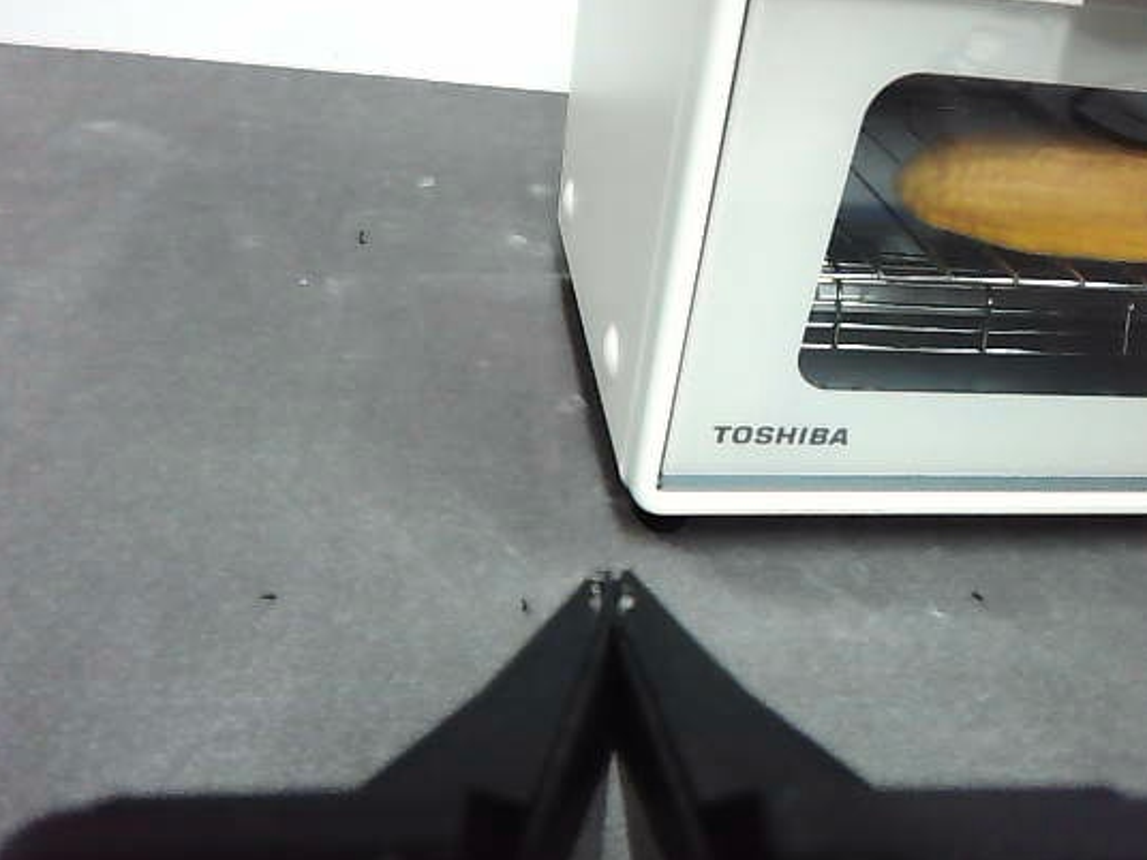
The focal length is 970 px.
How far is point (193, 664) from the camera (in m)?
0.255
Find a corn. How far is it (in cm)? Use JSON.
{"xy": [1098, 202], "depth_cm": 25.4}
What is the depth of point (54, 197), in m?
0.467
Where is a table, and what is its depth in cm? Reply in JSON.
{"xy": [230, 384], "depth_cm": 35.9}
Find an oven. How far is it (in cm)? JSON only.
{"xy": [702, 170], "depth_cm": 22.8}
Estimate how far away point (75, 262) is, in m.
0.420
